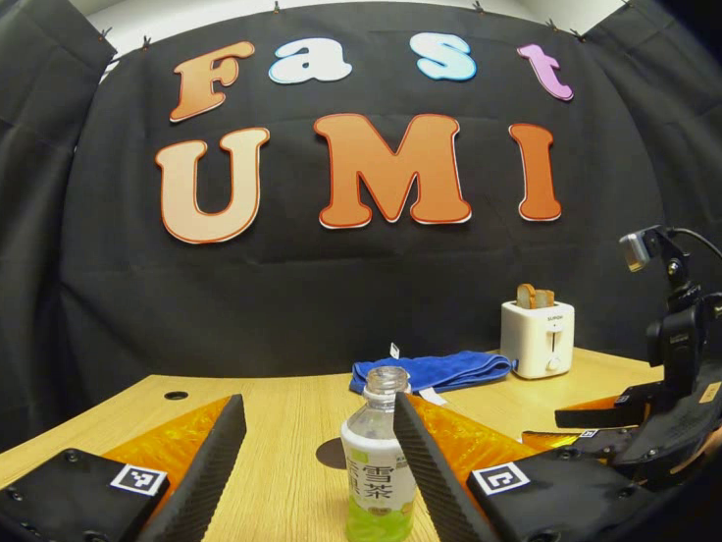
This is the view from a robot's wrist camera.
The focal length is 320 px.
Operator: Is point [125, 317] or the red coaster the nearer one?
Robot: There isn't a red coaster in this view.
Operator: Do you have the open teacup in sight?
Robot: Nope.
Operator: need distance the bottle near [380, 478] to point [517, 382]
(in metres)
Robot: ~0.546 metres.
